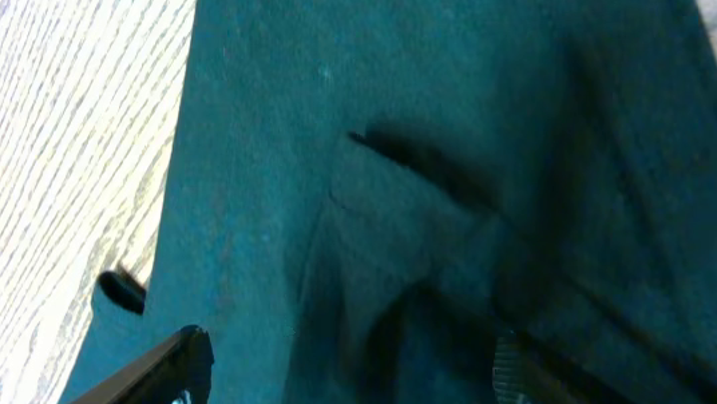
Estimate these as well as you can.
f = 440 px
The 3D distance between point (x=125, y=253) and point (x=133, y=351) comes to 4.1 centimetres.
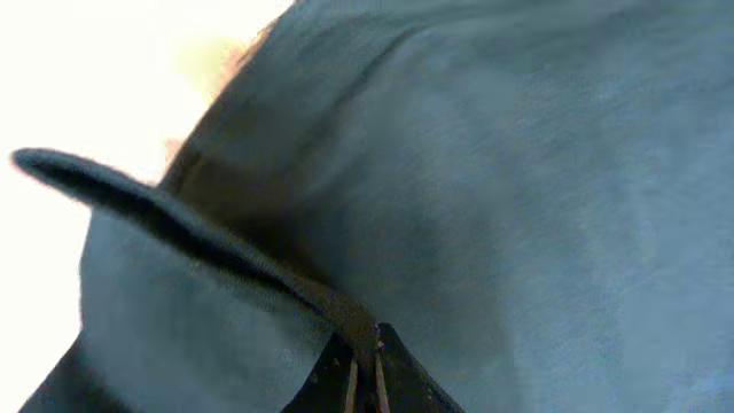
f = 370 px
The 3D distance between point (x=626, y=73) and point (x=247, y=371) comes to 19.2 centimetres.
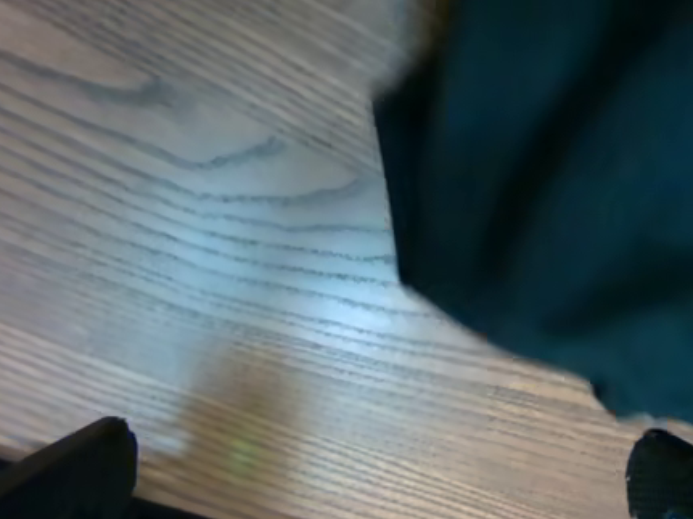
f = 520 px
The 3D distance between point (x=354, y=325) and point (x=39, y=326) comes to 12.5 centimetres.
